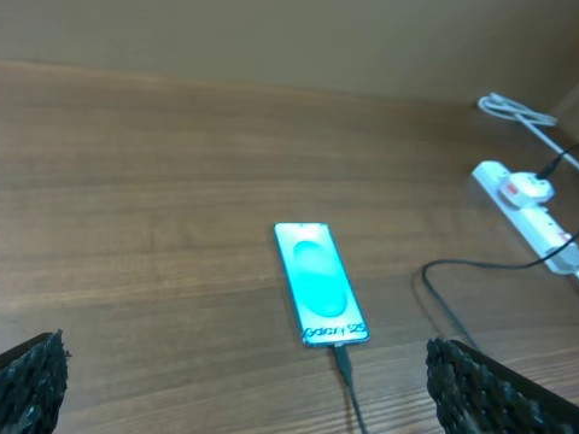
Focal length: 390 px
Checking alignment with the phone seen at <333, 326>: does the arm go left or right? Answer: right
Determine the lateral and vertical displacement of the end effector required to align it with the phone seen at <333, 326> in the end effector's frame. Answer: Right: 7.6cm; down: 18.7cm.
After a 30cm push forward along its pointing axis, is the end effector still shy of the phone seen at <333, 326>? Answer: No.
